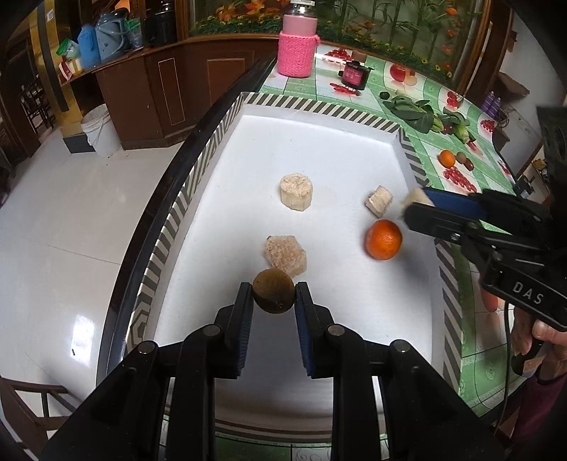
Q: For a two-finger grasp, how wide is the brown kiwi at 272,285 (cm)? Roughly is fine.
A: 2 centimeters
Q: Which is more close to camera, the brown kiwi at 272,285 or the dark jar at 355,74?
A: the brown kiwi
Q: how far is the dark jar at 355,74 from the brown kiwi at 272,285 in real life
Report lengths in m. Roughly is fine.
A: 0.47 meters
